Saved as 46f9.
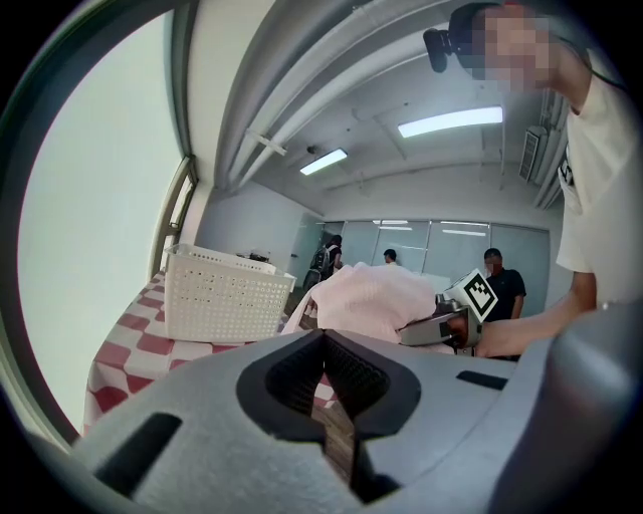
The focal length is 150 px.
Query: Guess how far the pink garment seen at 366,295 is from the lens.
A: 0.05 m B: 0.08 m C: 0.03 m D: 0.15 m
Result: D
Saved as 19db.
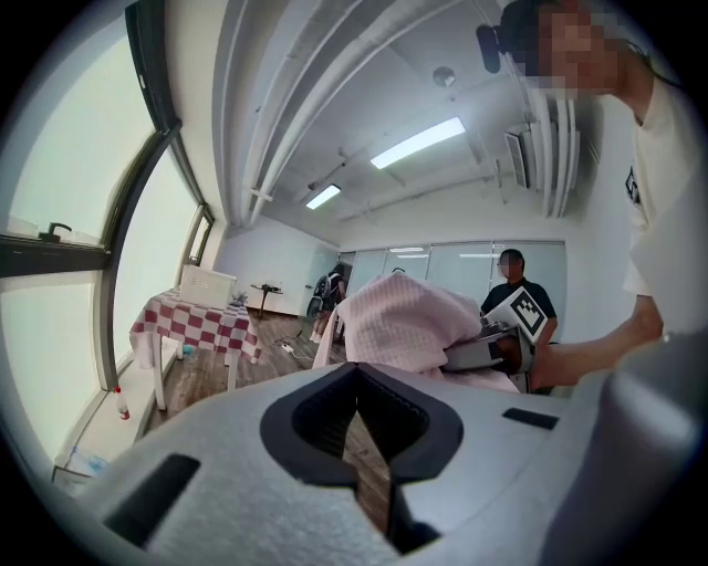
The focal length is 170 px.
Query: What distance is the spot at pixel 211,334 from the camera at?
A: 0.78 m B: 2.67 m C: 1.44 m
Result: A
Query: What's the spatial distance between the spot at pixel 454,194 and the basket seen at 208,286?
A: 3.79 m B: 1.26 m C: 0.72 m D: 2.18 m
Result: A
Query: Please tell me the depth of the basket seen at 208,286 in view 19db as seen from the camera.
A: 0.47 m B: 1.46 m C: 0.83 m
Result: C
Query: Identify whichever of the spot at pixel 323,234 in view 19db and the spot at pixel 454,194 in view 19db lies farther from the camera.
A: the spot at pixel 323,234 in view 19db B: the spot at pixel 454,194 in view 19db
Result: A
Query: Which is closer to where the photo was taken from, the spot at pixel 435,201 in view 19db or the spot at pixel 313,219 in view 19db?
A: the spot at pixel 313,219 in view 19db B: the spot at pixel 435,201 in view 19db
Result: B
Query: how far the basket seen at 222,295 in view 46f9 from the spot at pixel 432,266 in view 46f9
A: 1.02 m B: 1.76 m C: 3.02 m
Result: C
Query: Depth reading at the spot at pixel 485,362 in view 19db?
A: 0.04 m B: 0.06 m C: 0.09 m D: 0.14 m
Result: D
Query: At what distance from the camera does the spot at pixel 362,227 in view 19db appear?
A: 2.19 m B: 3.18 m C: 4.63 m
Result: C
